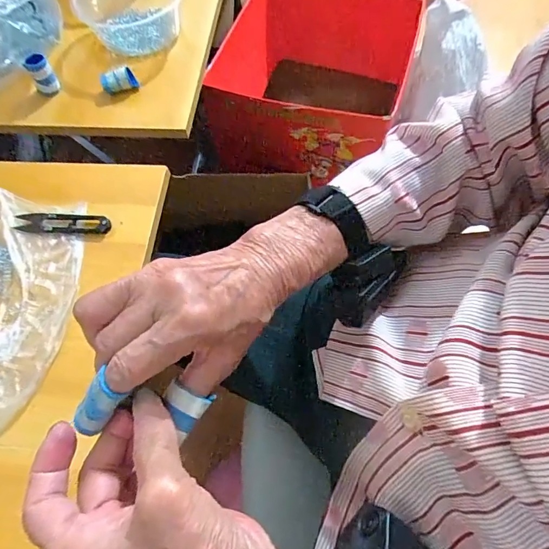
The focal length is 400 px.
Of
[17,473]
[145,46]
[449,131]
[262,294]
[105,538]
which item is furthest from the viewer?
[145,46]

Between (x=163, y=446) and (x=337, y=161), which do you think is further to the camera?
(x=337, y=161)

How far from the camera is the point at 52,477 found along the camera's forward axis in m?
0.201

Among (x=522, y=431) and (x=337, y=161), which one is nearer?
(x=522, y=431)

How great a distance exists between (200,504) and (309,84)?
99.0cm

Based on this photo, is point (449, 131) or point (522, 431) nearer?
point (522, 431)

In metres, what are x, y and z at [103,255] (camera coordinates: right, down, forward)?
(-0.172, -0.019, 0.403)

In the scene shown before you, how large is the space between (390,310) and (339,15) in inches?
33.91

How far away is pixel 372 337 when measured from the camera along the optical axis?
0.953 feet

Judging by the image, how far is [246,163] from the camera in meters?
0.838

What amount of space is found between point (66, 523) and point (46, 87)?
504 millimetres

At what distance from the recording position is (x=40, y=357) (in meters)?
0.355

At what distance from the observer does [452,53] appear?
789 millimetres

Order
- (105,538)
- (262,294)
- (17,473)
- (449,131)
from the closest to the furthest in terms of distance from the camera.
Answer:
(105,538) < (262,294) < (449,131) < (17,473)

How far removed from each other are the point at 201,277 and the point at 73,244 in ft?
0.817

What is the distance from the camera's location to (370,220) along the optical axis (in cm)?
28.1

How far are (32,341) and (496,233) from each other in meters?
0.404

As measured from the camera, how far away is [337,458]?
1.178 ft

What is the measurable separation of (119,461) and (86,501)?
0.024m

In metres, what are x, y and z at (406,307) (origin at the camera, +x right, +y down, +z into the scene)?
(0.096, 0.024, 0.292)

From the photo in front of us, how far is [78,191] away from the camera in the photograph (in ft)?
1.422

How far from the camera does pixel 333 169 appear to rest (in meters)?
0.796

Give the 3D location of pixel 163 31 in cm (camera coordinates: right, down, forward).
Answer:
(-14.8, -32.4, 53.5)
